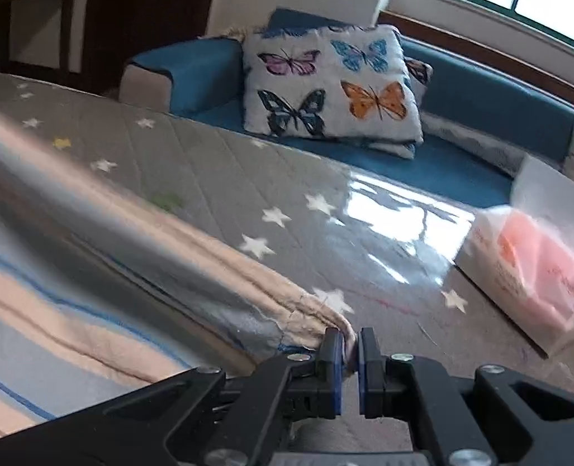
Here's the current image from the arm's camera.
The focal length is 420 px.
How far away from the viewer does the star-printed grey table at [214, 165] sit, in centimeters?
~40.6 cm

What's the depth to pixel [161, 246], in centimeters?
~16.1 cm

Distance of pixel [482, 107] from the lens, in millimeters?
~1514 mm

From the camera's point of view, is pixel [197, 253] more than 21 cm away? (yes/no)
no

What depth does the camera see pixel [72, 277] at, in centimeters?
~18.6 cm

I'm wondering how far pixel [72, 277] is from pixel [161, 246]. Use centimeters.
~6.4 cm

